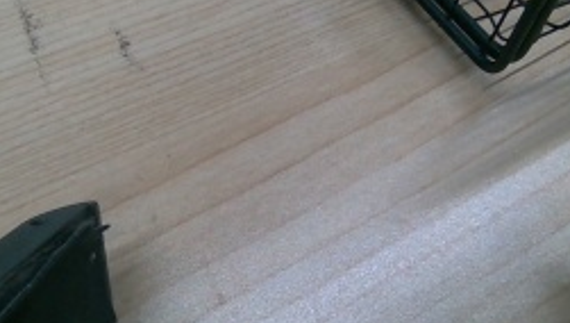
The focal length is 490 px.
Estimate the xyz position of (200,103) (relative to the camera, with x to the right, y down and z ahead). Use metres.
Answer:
(-0.020, -0.014, 0.122)

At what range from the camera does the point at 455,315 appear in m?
0.10

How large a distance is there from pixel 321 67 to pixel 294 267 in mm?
53

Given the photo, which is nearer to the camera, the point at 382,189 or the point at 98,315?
the point at 98,315

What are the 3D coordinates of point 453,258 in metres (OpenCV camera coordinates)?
(0.035, 0.020, 0.100)

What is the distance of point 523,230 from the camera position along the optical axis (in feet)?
0.34

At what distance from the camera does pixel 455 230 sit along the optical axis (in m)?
0.10

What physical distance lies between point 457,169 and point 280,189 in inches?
1.59

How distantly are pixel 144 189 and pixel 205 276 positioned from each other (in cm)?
2.5

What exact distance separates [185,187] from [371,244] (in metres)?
0.04

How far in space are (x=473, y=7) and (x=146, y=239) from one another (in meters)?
0.10

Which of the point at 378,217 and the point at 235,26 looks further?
the point at 235,26

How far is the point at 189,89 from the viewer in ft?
0.41

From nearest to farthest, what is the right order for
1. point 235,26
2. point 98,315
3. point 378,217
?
point 98,315 < point 378,217 < point 235,26

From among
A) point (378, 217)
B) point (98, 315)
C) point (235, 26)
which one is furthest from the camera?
point (235, 26)

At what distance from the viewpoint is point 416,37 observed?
0.13 meters

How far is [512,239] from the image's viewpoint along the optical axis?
0.335 ft

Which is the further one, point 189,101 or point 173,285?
point 189,101

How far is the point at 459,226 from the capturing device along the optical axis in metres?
0.10

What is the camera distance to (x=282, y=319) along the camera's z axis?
0.10 meters

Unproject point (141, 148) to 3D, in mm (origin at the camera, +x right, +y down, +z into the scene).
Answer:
(-33, -3, 116)

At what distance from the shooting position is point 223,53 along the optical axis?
129 millimetres
